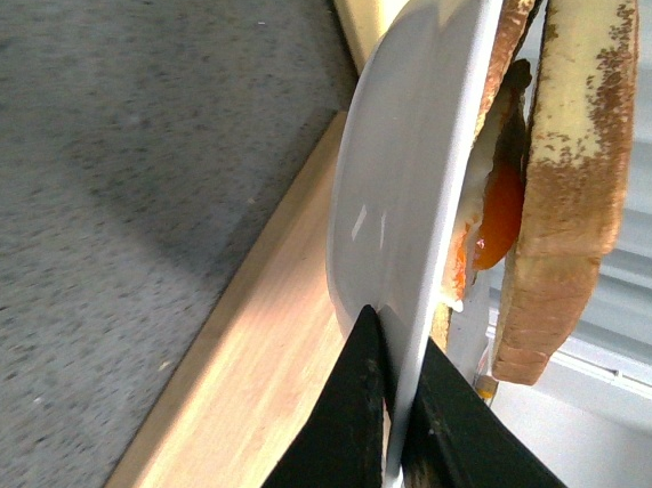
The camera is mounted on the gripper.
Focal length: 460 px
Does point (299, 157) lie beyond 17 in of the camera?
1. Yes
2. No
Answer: 2.
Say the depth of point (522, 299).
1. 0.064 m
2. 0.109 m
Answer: 2.
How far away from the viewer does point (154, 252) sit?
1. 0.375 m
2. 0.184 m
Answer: 2.
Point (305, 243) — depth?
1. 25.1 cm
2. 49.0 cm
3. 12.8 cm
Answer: 1.
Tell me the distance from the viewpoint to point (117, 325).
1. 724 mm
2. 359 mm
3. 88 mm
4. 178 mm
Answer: 4.
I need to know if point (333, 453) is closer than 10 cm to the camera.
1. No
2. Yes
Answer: 2.
